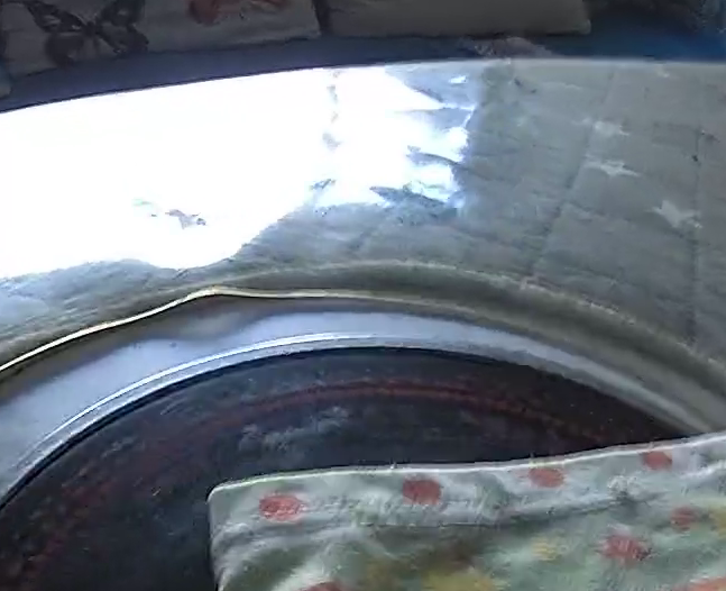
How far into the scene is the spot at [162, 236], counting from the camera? 290 millimeters
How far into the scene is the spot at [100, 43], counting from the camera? 1438 millimeters
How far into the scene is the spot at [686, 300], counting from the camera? 282 millimeters
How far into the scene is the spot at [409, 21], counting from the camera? 1654 millimeters
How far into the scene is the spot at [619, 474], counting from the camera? 207 millimeters
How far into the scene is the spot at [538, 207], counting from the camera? 329 millimeters
